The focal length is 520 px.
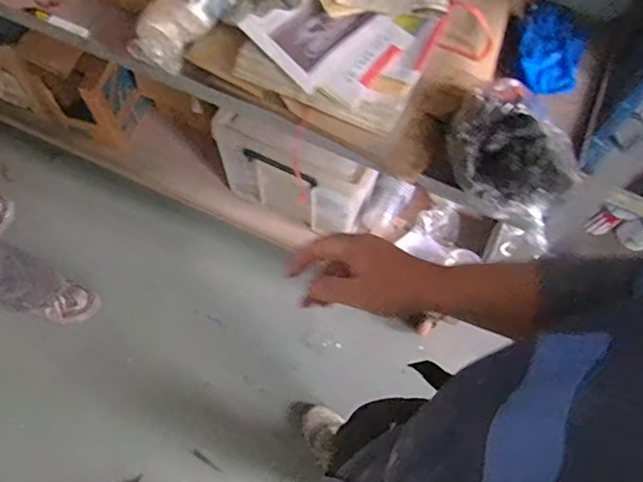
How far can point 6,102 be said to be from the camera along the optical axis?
1374 mm

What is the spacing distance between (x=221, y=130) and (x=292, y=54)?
15.31 inches

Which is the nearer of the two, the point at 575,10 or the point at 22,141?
the point at 575,10

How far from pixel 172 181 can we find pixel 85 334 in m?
0.46

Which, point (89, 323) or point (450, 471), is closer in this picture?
point (450, 471)

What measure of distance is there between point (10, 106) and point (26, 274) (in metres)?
0.48

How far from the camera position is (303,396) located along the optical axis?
1.34 meters

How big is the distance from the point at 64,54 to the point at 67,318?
25.72 inches

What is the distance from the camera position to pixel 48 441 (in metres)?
1.27

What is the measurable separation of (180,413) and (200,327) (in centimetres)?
22.5

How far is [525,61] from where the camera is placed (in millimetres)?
906

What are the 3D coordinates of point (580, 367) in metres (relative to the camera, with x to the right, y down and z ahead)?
(0.148, 0.072, 0.297)

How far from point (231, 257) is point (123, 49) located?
2.220 feet

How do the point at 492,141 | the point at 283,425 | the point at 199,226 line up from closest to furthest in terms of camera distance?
the point at 492,141 → the point at 283,425 → the point at 199,226

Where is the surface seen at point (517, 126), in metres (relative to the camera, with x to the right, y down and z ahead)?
(0.272, -0.159, 0.725)

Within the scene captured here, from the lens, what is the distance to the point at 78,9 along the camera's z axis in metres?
0.97

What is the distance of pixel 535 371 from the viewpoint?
32.3 centimetres

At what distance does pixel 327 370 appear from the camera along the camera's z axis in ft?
4.49

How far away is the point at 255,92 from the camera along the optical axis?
0.85 meters

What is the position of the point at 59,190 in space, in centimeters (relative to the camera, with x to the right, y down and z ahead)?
(-77.4, -15.0, 154.6)

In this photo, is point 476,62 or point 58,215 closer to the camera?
point 476,62

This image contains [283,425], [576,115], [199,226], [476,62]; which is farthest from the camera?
[199,226]

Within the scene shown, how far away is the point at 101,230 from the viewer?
4.782 feet
